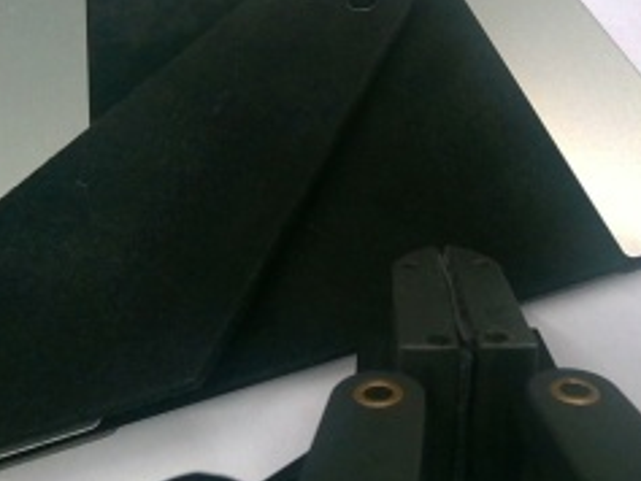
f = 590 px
distance from camera to pixel 485,444?
A: 1.8 inches
B: 7.5 inches
C: 2.9 inches
D: 4.7 inches
-> C
distance from camera to the flat black stand leg at 223,160?
A: 4.9 inches
B: 2.3 inches
-> A
distance from camera to pixel 390,74?
A: 5.7 inches
B: 3.9 inches
-> A
distance from camera to pixel 117,74?
A: 11.1 inches
B: 2.2 inches
C: 6.5 inches
D: 3.8 inches
-> C
distance from camera to pixel 96,339?
A: 3.8 inches
B: 1.8 inches
-> A
distance from camera to pixel 125,271?
A: 1.0 inches
B: 4.1 inches
C: 2.0 inches
-> B
What is the direct line distance between the flat black stand leg at 223,160 and pixel 485,444?
A: 11.6 inches
B: 6.0 inches
C: 3.1 inches
-> C
Is pixel 169,322 in excess of 5.6 inches from the lens?
A: No
B: Yes
-> A
